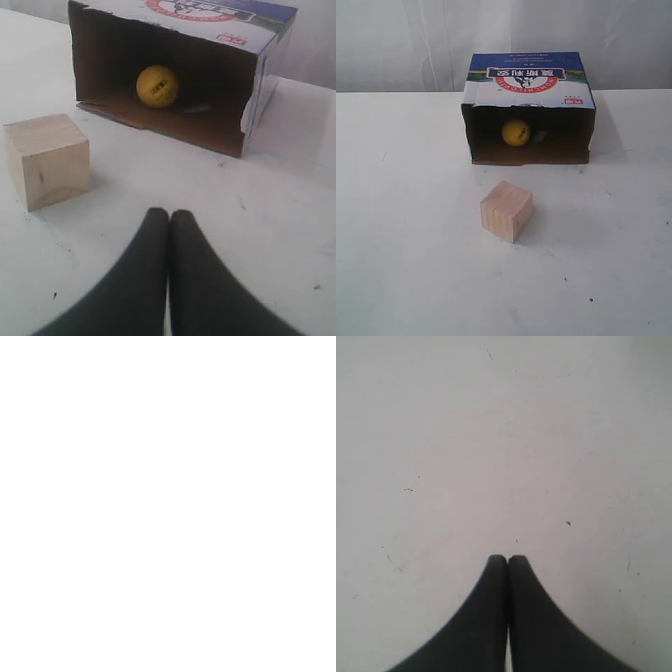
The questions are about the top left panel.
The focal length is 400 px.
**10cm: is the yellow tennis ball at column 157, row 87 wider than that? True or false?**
False.

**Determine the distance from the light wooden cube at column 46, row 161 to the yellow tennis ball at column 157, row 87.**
21.0cm or so.

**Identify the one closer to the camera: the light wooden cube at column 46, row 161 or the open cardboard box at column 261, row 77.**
the light wooden cube

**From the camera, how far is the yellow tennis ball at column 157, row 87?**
Close to 52.2cm.

